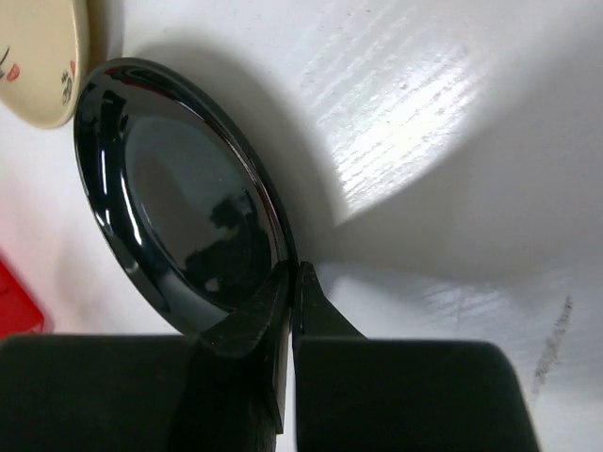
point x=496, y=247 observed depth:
11.1 cm
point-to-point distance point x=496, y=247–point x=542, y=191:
2.1 cm
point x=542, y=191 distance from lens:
9.7 cm
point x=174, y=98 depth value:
14.2 cm
